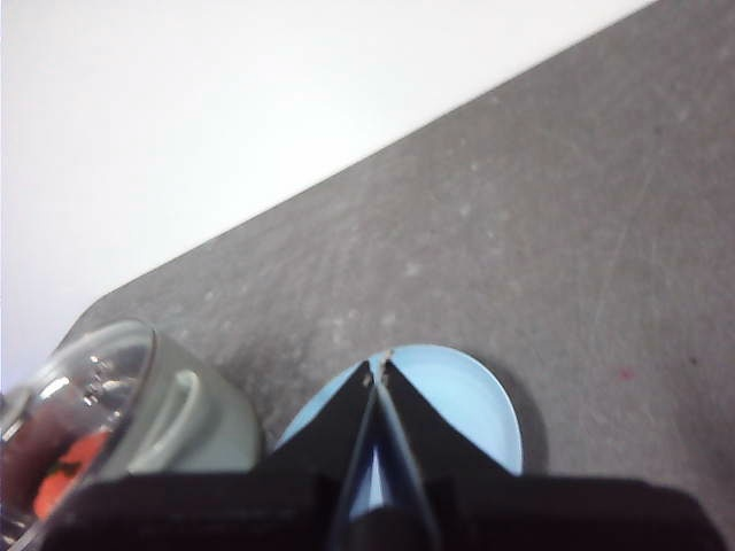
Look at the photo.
In this photo, of the surface at column 151, row 463 and the surface at column 40, row 111, the more distant one is the surface at column 40, row 111.
The estimated distance from the surface at column 611, row 365 to the surface at column 18, row 139 is 94.0 cm.
In camera coordinates, the surface at column 18, row 139 has a depth of 84.7 cm.
Looking at the surface at column 523, row 251 and the surface at column 177, row 386, the camera sits closer to the surface at column 177, row 386.
The surface at column 209, row 448 appears at a camera distance of 35.5 cm.
